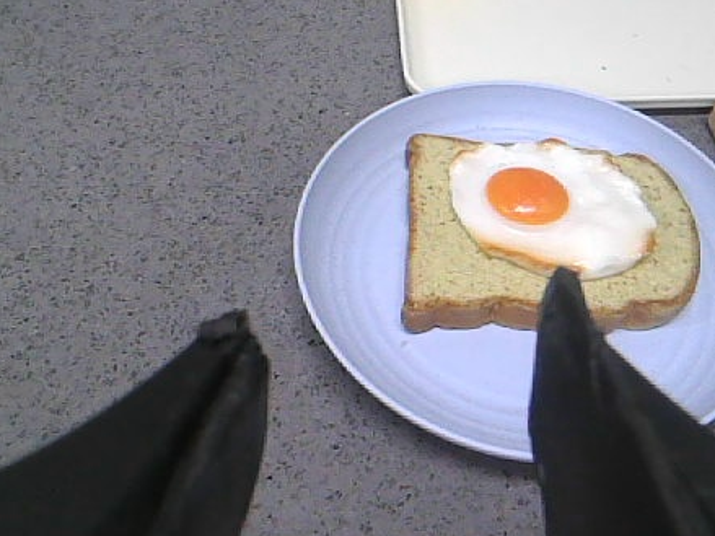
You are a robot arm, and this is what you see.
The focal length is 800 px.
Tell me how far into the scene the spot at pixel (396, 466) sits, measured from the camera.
33.6 centimeters
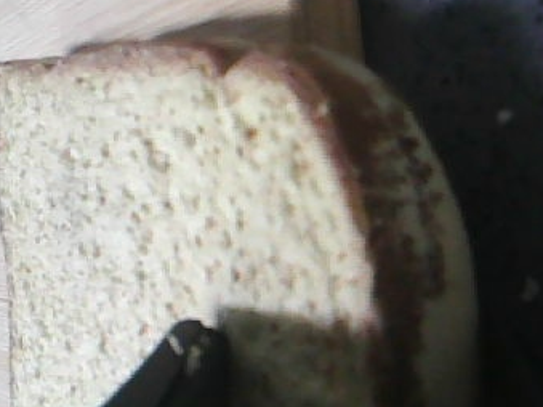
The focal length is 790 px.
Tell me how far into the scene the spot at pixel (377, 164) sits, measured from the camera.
9.7 centimeters
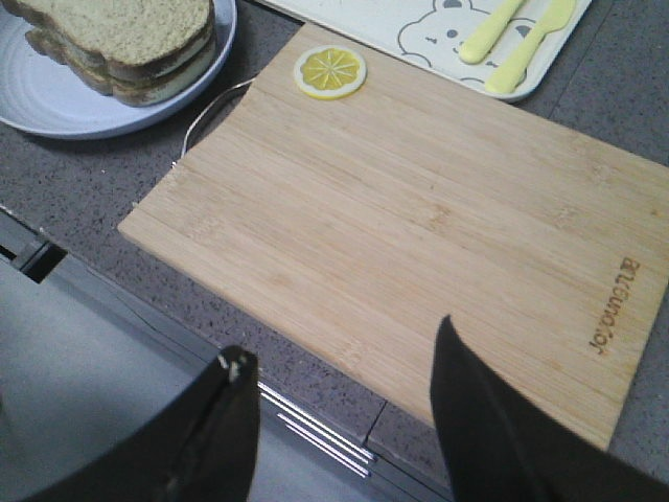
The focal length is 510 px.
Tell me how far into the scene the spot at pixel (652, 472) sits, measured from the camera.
28.6 centimeters
